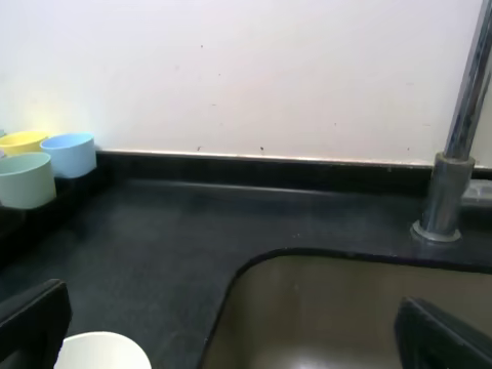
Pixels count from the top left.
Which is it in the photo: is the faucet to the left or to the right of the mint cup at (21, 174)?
right
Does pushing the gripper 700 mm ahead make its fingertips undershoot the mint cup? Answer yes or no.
no
